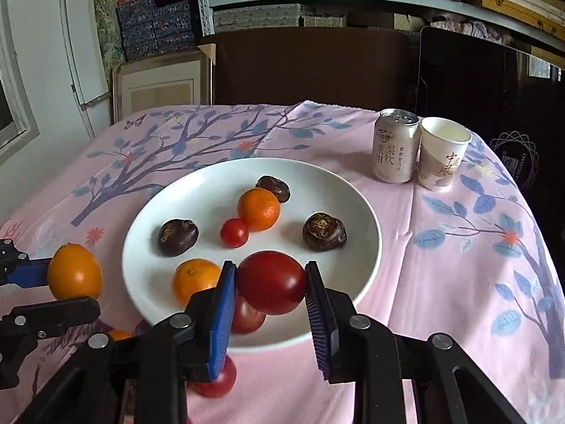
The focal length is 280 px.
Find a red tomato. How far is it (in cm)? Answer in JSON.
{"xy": [270, 279], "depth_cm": 10.6}
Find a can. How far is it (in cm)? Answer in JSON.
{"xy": [395, 143], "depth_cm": 31.7}
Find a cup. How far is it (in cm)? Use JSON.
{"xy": [435, 161], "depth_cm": 30.4}
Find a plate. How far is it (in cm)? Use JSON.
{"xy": [205, 196], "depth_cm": 34.2}
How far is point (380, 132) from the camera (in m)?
0.326
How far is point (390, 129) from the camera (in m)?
0.313
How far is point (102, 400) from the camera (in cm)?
4.4
